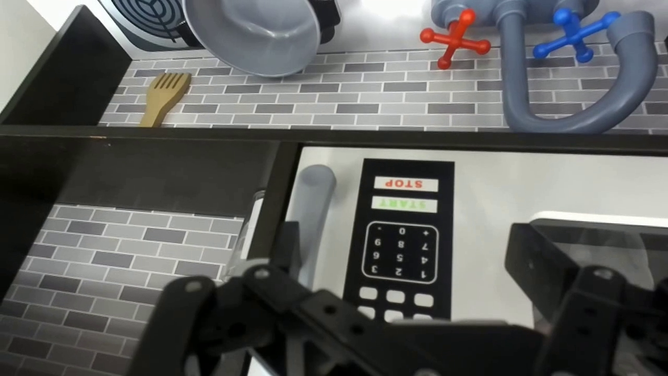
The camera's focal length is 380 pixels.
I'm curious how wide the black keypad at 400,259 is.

About 0.035 metres.

